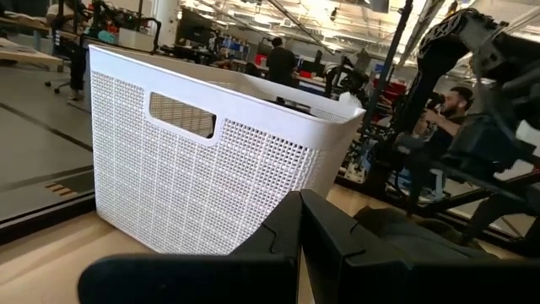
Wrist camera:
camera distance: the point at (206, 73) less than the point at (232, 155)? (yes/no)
No.
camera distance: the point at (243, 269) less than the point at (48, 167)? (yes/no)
Yes.
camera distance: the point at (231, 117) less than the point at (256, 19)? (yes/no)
Yes.
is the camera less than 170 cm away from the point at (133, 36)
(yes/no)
No.
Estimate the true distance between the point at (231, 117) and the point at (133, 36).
They're about 390.8 cm apart.
